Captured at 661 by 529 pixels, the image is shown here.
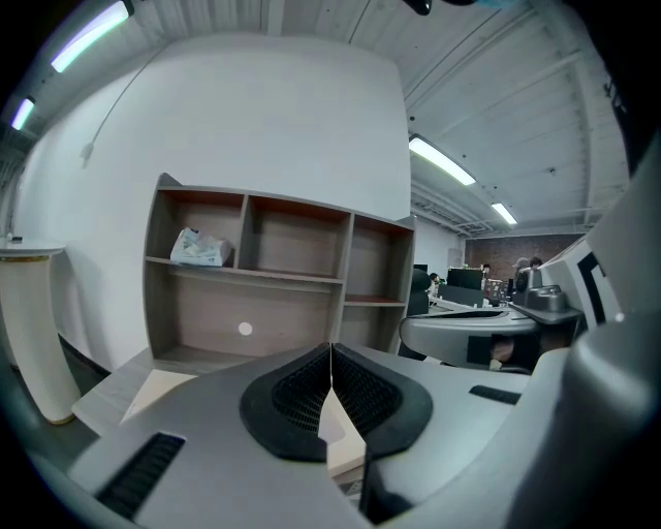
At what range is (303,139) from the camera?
1.748 feet

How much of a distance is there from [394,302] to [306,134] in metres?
0.749

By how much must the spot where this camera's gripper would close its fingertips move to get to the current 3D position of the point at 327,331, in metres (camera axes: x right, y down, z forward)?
(-0.013, 0.181, 0.431)

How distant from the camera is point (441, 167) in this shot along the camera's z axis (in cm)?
152.0

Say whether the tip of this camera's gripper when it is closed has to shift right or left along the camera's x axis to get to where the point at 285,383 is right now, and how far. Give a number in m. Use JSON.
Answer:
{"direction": "left", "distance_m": 0.028}

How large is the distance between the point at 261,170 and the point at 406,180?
661mm

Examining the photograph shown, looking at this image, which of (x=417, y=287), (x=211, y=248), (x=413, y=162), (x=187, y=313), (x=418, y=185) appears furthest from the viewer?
(x=418, y=185)

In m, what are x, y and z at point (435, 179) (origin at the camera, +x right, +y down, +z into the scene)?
(1.951, -1.606, 2.342)

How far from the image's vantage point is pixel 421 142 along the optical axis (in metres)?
1.214

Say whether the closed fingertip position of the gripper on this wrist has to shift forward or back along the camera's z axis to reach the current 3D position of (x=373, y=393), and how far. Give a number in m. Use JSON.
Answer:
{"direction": "back", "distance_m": 0.046}

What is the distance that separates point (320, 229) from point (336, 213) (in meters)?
0.110

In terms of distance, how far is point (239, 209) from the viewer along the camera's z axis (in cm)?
48.6

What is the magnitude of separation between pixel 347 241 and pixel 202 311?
565mm

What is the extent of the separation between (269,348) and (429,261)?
14.786 feet

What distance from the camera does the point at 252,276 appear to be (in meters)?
0.500

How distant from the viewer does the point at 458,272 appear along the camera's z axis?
6.819 ft

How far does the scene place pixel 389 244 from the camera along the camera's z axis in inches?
25.33

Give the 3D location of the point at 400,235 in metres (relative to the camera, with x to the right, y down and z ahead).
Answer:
(0.285, -0.126, 0.591)

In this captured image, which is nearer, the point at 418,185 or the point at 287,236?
the point at 287,236

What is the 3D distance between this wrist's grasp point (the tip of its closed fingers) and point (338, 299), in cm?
37.7

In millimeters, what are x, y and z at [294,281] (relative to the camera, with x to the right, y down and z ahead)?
(-120, 53, 539)

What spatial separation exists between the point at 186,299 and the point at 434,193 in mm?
3792

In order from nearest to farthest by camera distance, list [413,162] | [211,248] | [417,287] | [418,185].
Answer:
[211,248] → [417,287] → [413,162] → [418,185]

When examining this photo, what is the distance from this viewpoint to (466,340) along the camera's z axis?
80 millimetres

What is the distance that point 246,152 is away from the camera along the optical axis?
47.9cm

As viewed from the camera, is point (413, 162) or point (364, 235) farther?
point (413, 162)

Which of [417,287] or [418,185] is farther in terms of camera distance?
[418,185]
